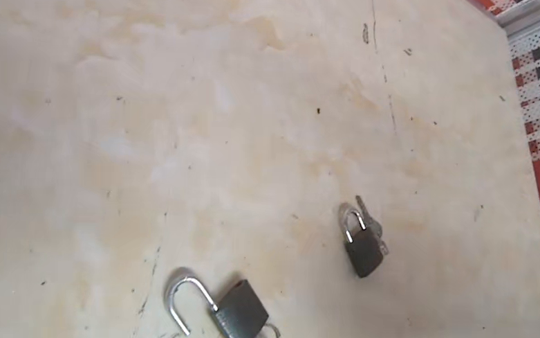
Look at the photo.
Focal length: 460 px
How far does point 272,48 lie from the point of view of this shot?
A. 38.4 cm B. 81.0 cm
A
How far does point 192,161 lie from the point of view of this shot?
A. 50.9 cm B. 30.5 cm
B
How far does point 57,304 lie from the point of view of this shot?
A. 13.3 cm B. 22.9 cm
B
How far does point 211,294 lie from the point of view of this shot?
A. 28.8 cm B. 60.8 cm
A
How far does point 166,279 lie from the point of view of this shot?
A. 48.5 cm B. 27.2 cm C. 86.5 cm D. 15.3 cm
B
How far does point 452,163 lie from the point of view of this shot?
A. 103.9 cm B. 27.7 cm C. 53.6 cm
C
